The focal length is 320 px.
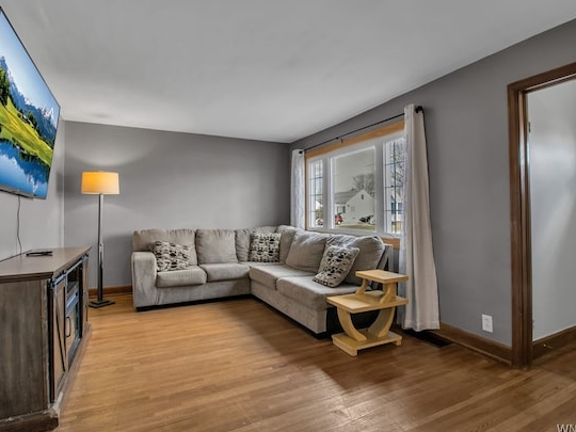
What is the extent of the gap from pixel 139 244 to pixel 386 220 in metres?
3.12

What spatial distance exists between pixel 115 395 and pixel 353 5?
2733 millimetres

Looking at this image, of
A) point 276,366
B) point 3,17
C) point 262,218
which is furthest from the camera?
point 262,218

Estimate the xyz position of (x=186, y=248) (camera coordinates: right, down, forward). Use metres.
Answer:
(-1.35, 0.42, 4.16)

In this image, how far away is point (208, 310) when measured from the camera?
12.0 feet

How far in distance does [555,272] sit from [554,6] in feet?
6.62

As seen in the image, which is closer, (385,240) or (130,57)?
(130,57)

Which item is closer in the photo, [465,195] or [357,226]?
[465,195]

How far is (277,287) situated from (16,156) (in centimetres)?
244

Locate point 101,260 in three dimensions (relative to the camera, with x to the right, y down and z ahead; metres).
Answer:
(-2.35, 0.57, 3.95)

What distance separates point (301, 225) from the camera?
5.00m

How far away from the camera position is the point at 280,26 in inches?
80.4

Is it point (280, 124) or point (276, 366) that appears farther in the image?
point (280, 124)

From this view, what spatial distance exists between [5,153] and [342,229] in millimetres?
3507

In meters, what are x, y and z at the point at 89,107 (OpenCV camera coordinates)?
(-2.25, -1.23, 3.53)

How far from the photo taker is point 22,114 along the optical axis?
196 cm

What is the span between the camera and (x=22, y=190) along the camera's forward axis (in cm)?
219

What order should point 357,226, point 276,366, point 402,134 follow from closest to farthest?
1. point 276,366
2. point 402,134
3. point 357,226

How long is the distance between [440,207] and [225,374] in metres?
2.25

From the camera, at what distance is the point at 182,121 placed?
4122 millimetres

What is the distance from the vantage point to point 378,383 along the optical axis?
212 cm

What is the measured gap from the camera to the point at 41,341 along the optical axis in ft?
5.27

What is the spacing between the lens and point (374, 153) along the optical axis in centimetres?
370
